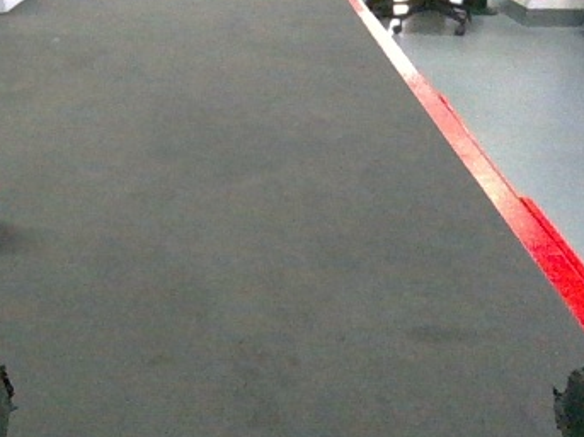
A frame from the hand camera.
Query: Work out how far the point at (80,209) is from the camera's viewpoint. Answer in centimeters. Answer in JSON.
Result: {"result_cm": 57.5}
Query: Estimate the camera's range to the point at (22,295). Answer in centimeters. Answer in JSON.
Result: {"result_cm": 46.3}
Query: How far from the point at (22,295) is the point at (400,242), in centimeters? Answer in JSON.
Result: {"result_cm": 29.6}
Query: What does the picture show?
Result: A dark grey floor surface is edged on the right by a red strip, with a lighter grey floor beyond it and the wheeled base of a chair near the top.
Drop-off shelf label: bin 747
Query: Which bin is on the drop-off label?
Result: The drop-off label says bin 747.
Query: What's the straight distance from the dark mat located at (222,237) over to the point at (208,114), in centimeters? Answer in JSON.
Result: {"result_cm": 27.6}
